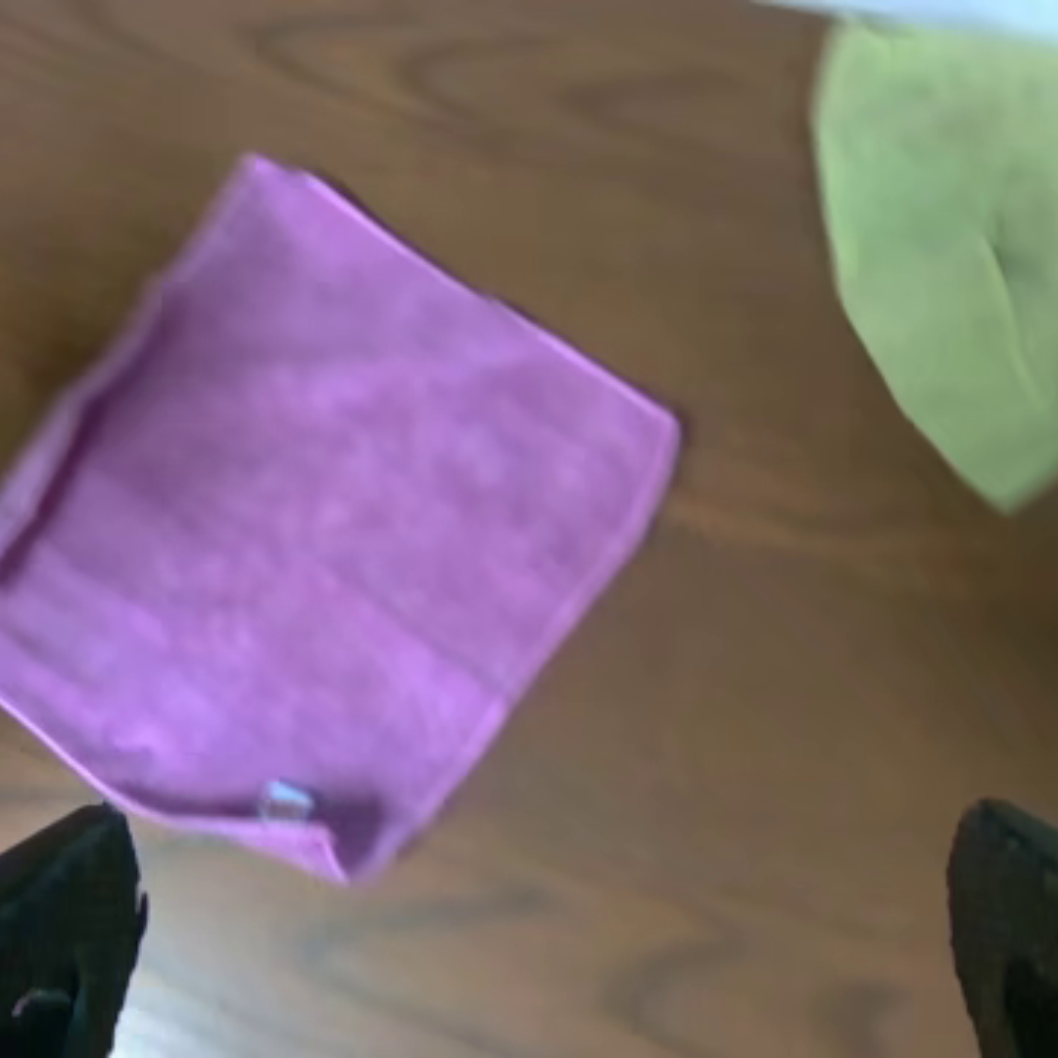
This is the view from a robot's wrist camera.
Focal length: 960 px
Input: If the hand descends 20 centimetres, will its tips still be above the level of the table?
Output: Yes.
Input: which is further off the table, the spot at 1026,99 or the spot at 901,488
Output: The spot at 1026,99.
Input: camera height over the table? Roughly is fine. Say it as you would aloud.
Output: Forty-five centimetres.
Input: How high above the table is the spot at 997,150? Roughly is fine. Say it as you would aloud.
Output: Three centimetres.
